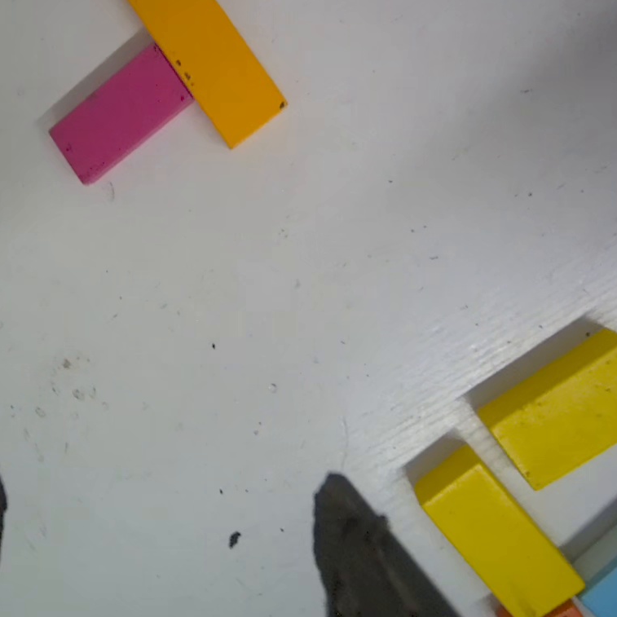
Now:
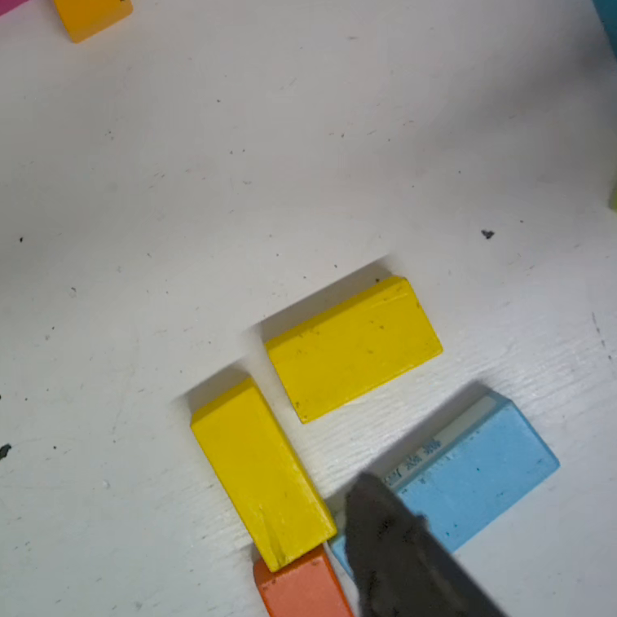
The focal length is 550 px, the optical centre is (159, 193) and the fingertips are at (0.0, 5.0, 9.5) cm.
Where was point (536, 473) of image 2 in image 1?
out of view
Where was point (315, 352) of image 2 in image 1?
[540, 422]
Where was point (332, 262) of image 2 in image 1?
[537, 323]
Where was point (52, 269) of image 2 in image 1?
[249, 370]
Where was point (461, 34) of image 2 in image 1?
out of view
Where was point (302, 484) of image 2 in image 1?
[542, 543]
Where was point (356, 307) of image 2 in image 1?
[578, 374]
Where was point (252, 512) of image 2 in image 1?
[492, 572]
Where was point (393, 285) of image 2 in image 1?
[614, 347]
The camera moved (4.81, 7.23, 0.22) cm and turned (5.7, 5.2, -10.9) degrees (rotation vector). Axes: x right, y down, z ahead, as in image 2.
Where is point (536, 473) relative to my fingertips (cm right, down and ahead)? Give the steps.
Match in image 1: out of view, so can't triangulate
Estimated depth ≈ 20.3 cm
Right of the camera ≈ 14.0 cm
Down from the camera ≈ 9.7 cm
Offset = (right, down, depth) − fingertips = (14.0, 9.7, 20.3) − (0.0, 5.0, 9.5) = (14.0, 4.7, 10.8) cm
Between the fingers? no
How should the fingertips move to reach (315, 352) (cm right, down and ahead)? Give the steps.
Match in image 1: (540, 422)
Lens distortion: small
With the camera's turn undone = (540, 422) rotated by (-5.7, -5.2, 10.9) degrees = (434, 539)
Parallax in y = 539 − 352 = 187 px
Pixels from centre = 539 − 193 = 346 px
Depth = (focal length × move down − pixels from centre × move ahead) / parallax = (550 × 7.23 − 346 × 0.22) / 187 = (3976.5 − 76.12) / 187 = 3900.38 / 187 = 20.9 cm
Right of the camera ≈ 5.9 cm
Down from the camera ≈ 5.7 cm
Offset = (right, down, depth) − fingertips = (5.9, 5.7, 20.9) − (0.0, 5.0, 9.5) = (5.9, 0.7, 11.4) cm
Between the fingers? no
